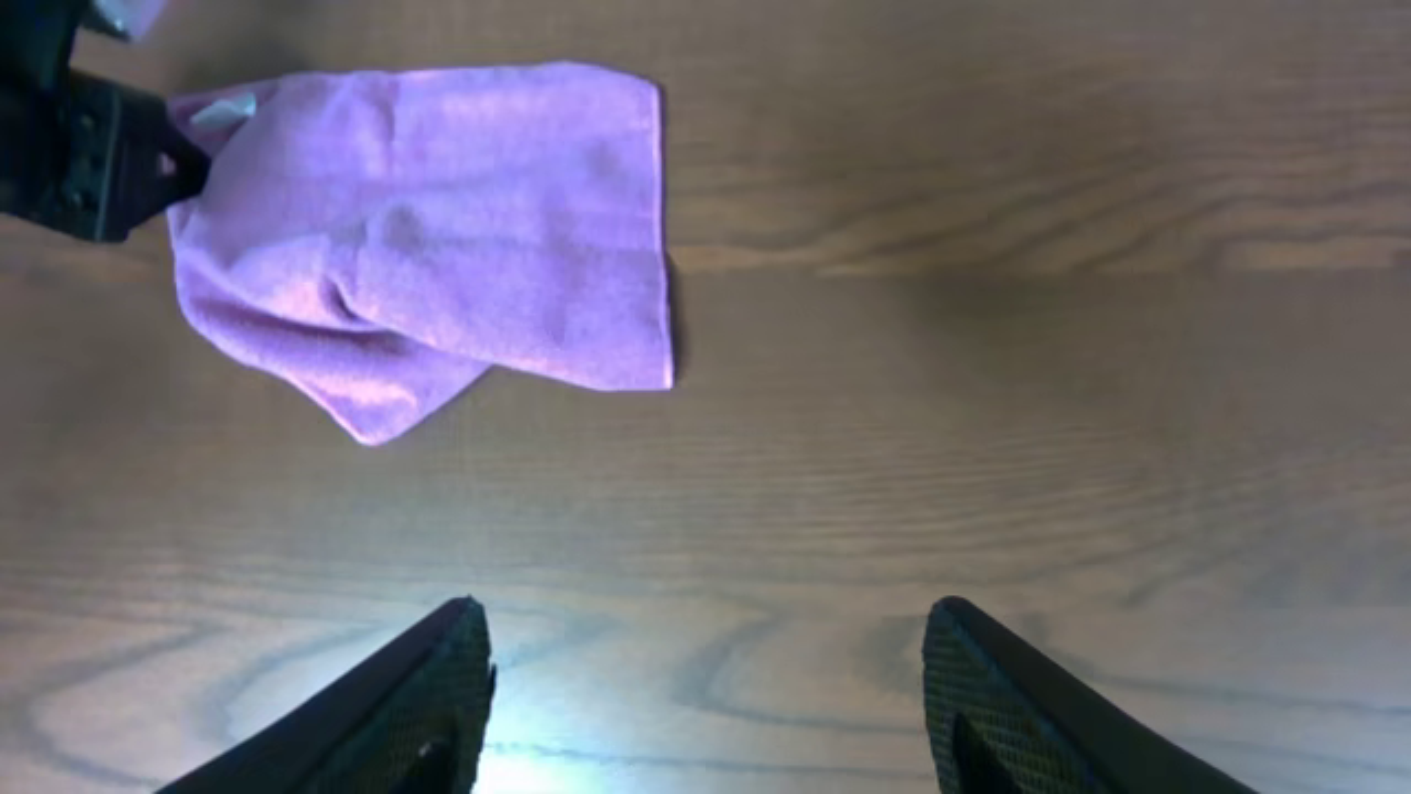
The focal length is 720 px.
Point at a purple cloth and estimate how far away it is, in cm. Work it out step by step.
Position in the image: (419, 230)
Edges: (178, 268), (660, 243)
Size in pixels = √((660 - 178)² + (268 - 243)²) = 483 px
Physical size ≈ 24.4 cm
Distance from the camera = focal length × physical size / size in pixels = 720 × 24.4 / 483 = 36.4 cm
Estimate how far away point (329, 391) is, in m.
0.363
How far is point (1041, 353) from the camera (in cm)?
37.9
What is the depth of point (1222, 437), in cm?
37.2
